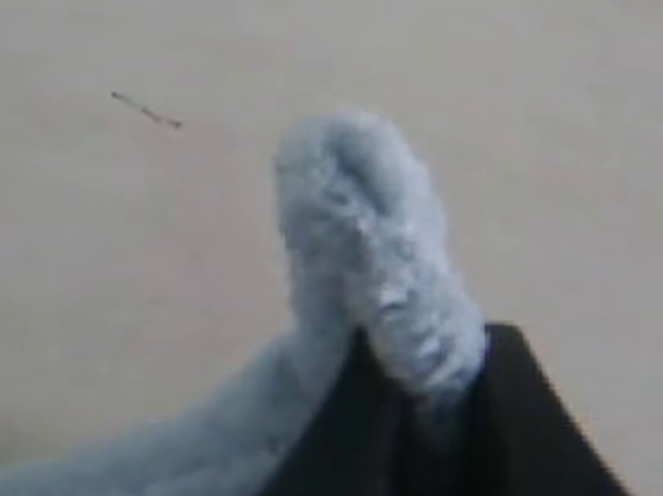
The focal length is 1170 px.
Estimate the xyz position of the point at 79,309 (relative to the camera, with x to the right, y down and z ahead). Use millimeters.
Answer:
(-64, 15, 315)

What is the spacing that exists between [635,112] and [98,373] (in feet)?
0.554

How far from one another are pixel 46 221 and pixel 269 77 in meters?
0.073

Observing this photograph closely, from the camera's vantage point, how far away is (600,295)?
32.4cm

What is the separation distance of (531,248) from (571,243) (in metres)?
0.012

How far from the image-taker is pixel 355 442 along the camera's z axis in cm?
9.4

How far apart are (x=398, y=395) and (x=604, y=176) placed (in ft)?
0.813

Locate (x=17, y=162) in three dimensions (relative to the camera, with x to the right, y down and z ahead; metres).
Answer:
(-0.085, -0.024, 0.328)

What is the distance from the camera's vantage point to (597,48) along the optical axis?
0.351 meters

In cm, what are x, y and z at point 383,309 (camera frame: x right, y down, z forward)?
(0.5, 0.6, 11.1)

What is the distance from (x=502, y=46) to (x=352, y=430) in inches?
10.59

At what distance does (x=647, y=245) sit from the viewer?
0.330 meters

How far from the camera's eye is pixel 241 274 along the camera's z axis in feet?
1.052

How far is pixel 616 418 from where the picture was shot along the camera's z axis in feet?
1.025

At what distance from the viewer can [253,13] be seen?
348 millimetres

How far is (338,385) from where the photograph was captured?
0.339 ft

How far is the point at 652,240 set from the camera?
330 millimetres

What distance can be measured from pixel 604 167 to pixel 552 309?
1.86 inches
